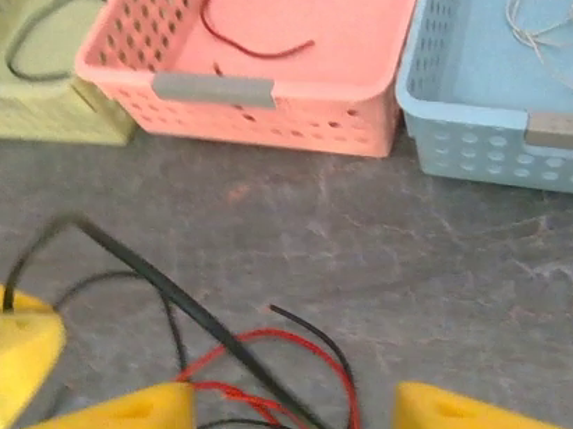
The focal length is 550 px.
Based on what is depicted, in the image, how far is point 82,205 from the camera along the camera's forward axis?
41.3 centimetres

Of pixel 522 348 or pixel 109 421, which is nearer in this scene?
pixel 109 421

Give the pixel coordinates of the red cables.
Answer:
(273, 333)

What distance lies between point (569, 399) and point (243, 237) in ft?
0.68

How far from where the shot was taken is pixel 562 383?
27.4 cm

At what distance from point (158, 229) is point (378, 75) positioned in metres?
0.19

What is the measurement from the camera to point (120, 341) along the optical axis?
1.158 ft

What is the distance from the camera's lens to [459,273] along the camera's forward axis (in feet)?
1.03

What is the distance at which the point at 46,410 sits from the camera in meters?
0.34

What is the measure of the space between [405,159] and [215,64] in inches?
6.92

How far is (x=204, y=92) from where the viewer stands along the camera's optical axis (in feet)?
1.04

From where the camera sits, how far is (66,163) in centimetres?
43.8

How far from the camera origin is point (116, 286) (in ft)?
1.22

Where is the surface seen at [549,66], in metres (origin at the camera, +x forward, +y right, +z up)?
(0.354, 0.174, 0.098)

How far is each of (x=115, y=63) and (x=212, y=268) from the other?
16.2cm

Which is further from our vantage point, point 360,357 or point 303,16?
point 303,16

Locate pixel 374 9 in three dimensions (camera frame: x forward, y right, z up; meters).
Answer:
(0.417, 0.068, 0.159)

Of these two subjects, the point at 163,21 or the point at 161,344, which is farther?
the point at 163,21

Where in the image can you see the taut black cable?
(190, 298)
